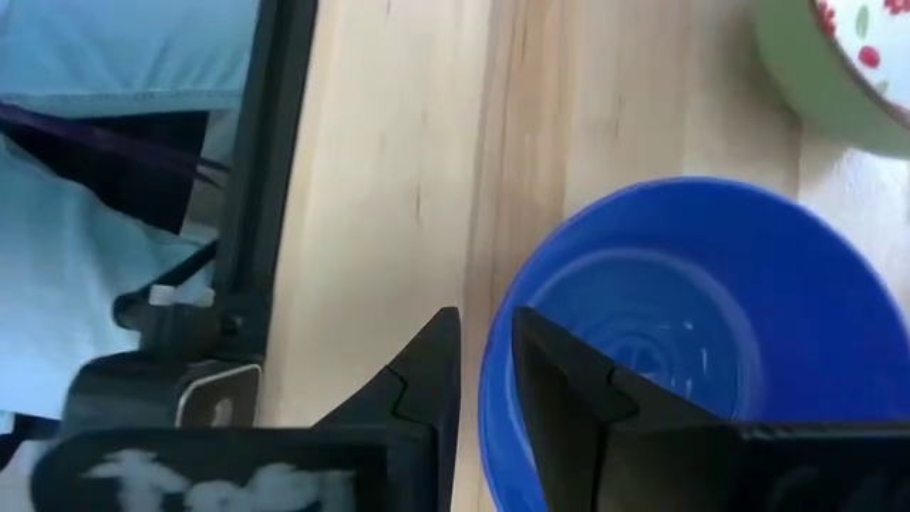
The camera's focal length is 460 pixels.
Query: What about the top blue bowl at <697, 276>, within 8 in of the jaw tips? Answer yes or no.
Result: Yes
